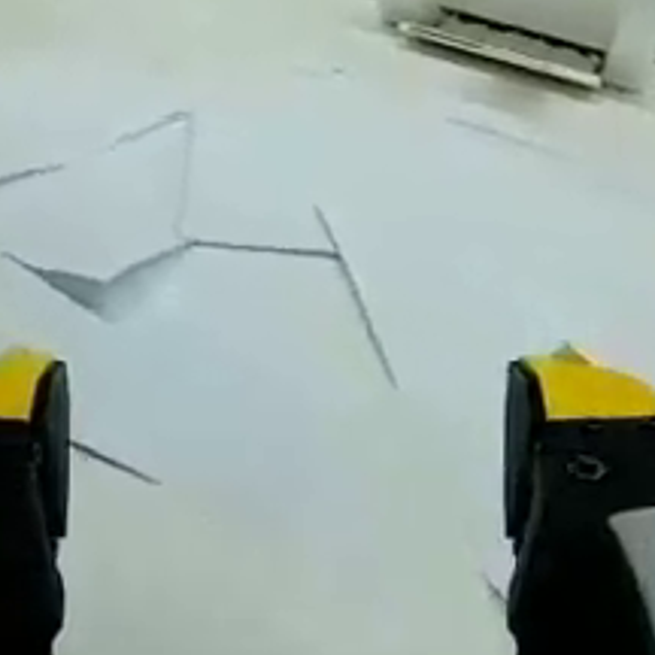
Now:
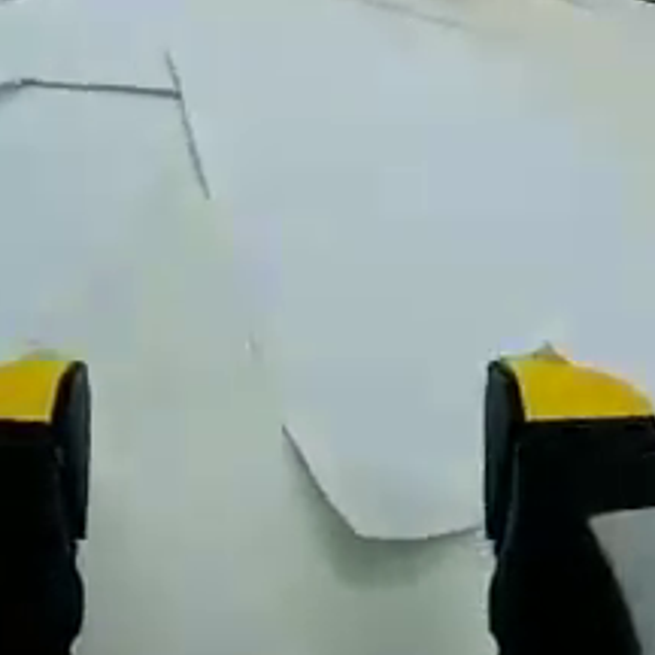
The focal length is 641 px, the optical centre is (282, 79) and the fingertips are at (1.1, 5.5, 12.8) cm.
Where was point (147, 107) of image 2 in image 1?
[306, 268]
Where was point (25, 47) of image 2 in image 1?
[173, 196]
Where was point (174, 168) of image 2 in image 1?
[347, 333]
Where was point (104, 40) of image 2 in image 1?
[248, 189]
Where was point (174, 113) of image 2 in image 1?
[338, 278]
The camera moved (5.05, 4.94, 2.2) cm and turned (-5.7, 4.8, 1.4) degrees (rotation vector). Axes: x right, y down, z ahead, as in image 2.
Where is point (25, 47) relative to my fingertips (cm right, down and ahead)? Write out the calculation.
Same point in image 1: (173, 196)
Lens distortion: too large to triangulate
Estimated depth ≈ 32.8 cm
Right of the camera ≈ -13.9 cm
Down from the camera ≈ -1.8 cm
Offset = (right, down, depth) - fingertips = (-13.9, -1.8, 32.8) - (1.1, 5.5, 12.8) = (-15.0, -7.3, 20.0) cm
Between the fingers? no
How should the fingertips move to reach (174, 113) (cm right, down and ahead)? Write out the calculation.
Same point in image 1: (338, 278)
Lens distortion: small
With the camera's turn undone = (338, 278) rotated by (5.7, -4.8, -1.4) degrees = (287, 209)
Parallax in x = 287 - 174 = 113 px
Pixels from centre = 287 - 282 = 5 px
Depth = (focal length · move right - pixels from centre · move ahead) / parallax = (641 · 5.05 - 5 · 2.2) / 113 = (3237.05 - 11) / 113 = 3226.05 / 113 = 28.5 cm
Right of the camera = (x - centre x) · depth / focal length = (174 - 282) · 28.5 / 641 = -4.8 cm
Down from the camera = (y - centre y) · depth / focal length = (113 - 79) · 28.5 / 641 = 1.5 cm
Offset = (right, down, depth) - fingertips = (-4.8, 1.5, 28.5) - (1.1, 5.5, 12.8) = (-5.9, -4.0, 15.7) cm
Between the fingers? no
